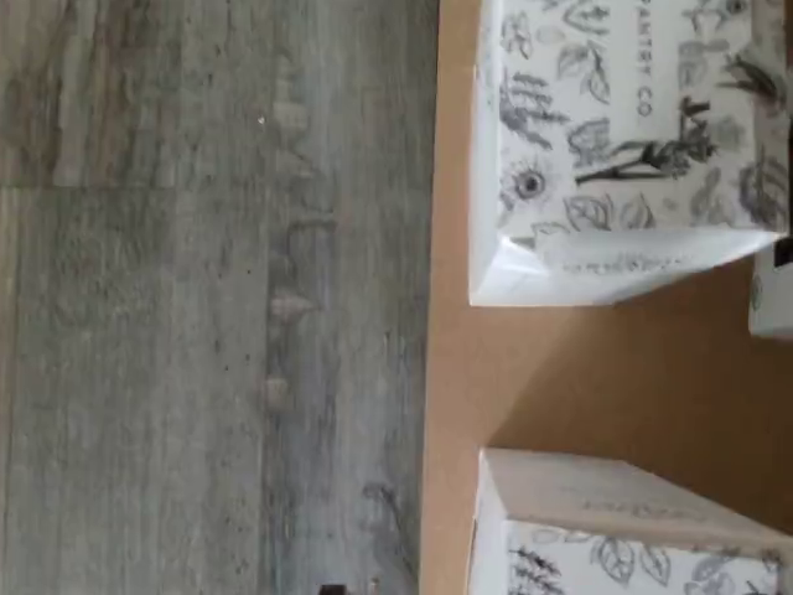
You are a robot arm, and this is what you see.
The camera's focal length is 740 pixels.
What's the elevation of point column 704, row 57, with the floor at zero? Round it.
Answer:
0.26 metres
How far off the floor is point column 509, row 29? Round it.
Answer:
0.25 metres
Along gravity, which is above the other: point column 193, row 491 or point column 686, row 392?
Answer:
point column 686, row 392
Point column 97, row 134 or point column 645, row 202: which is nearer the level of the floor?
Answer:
point column 97, row 134
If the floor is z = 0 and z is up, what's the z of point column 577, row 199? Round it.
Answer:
0.26 metres
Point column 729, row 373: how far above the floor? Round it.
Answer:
0.08 metres
